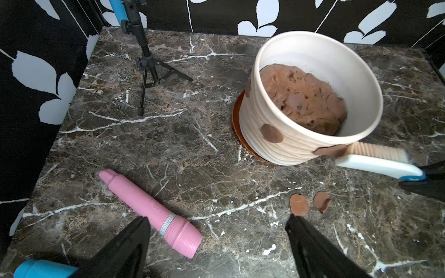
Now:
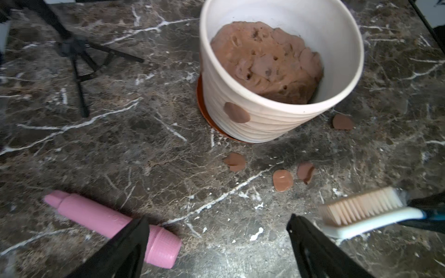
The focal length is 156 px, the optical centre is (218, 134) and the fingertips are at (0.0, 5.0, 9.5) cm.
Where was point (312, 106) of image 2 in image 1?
[337, 138]
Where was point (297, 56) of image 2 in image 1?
[325, 98]
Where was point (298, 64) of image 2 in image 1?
[325, 105]
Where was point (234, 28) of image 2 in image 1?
[274, 68]
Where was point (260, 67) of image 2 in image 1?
[293, 102]
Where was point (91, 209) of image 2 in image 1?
[133, 191]
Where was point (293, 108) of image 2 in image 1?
[322, 137]
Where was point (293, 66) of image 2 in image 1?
[320, 106]
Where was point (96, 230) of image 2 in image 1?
[133, 210]
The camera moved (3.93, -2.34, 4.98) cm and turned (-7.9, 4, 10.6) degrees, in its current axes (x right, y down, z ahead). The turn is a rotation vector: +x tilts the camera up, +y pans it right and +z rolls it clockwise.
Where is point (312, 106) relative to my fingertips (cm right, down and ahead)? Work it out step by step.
Match in image 1: (337, 138)
Lens distortion: small
With the camera's turn undone = (337, 138) rotated by (7.9, -4, -10.6) degrees = (319, 97)
Shift in y = 97 - 106 = -9 px, too small to triangulate
Depth by eye: about 15.8 cm
Right of the camera = (x - centre x) * depth / focal length = (312 - 218) * 15.8 / 156 = 9.5 cm
Down from the camera = (y - centre y) * depth / focal length = (106 - 134) * 15.8 / 156 = -2.8 cm
From the fingertips = (right, down, depth) - fingertips = (9.5, -2.8, 15.8) - (0.0, 5.0, 9.5) = (9.5, -7.8, 6.3) cm
Is that point where the fingertips would close? no
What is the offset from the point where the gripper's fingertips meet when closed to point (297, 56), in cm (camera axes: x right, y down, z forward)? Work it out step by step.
Match in image 1: (325, 98)
Lens distortion: small
With the camera's turn undone = (325, 98) rotated by (7.9, -4, -10.6) degrees = (304, 58)
Shift in x = 304 - 297 = 7 px, too small to triangulate
Depth by eye: about 25.4 cm
Right of the camera: about 12.8 cm
Down from the camera: about -12.0 cm
From the fingertips = (right, down, depth) - fingertips = (12.8, -12.0, 25.4) - (0.0, 5.0, 9.5) = (12.8, -17.0, 15.9) cm
Is that point where the fingertips would close? no
